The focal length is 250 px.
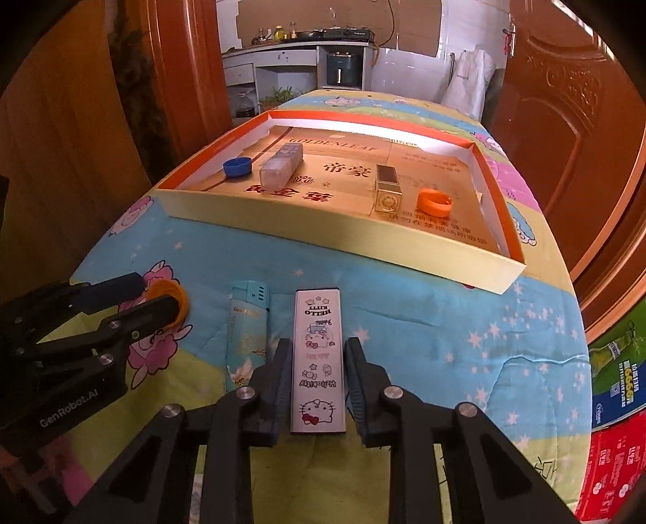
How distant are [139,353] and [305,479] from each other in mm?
125

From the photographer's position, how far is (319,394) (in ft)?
0.342

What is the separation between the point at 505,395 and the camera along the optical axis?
10.3 centimetres

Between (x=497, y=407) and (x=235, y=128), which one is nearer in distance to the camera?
(x=497, y=407)

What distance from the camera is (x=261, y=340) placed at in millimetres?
122

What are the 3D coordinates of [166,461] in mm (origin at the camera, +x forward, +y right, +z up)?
(43, -41, -48)

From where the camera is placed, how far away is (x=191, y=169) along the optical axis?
212 mm

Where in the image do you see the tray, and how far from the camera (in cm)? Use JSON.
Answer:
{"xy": [335, 238], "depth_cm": 15.9}

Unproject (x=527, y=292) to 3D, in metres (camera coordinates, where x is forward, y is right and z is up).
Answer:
(0.144, 0.163, -0.008)

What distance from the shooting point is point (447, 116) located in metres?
0.427

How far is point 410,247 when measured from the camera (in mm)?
143

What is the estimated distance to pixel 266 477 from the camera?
87 millimetres

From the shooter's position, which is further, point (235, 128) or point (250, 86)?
point (250, 86)

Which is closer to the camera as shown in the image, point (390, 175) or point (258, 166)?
point (390, 175)

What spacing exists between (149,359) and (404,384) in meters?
0.151

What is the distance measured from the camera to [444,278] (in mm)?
153

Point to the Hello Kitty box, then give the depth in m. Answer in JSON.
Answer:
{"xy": [318, 359], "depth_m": 0.114}

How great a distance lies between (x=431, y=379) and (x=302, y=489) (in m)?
0.086

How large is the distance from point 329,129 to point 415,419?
351 millimetres
